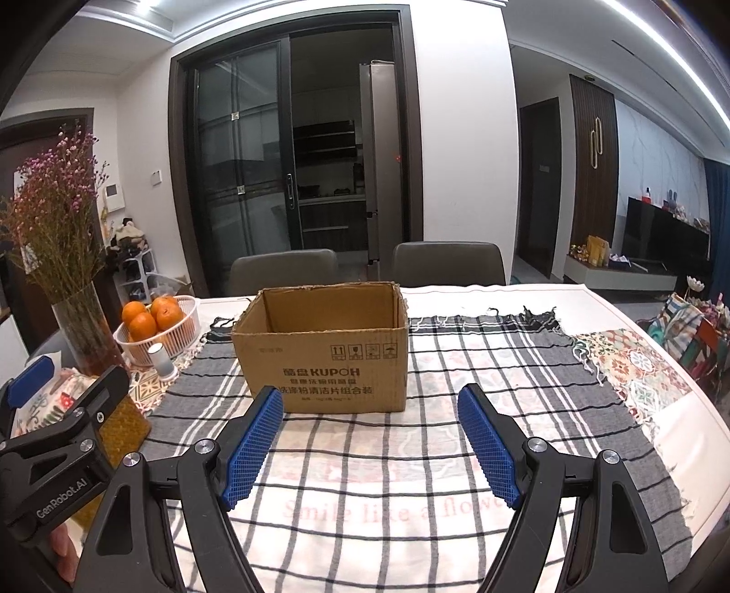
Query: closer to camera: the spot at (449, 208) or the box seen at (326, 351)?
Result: box seen at (326, 351)
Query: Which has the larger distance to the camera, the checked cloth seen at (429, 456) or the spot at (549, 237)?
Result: spot at (549, 237)
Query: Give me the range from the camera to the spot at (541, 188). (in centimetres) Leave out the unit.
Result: 261
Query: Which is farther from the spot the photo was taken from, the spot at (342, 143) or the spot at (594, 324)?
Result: spot at (342, 143)
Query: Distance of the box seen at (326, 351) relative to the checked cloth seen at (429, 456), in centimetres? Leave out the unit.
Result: 19
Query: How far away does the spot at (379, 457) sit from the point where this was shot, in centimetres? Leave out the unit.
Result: 33
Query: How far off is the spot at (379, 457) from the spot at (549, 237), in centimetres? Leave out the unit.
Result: 323
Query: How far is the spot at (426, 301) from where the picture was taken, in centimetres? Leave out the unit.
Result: 73
